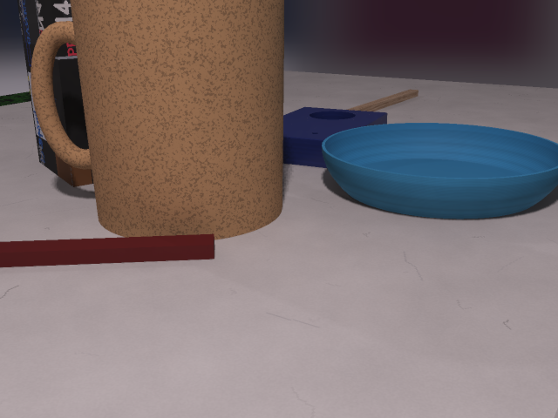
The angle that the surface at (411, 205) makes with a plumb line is 36°.
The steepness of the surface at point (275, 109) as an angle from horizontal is 89°.
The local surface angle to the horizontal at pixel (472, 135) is 76°.
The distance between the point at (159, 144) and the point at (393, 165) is 17 cm.
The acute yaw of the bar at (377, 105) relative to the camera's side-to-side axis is 56°.
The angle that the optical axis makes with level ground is 19°.
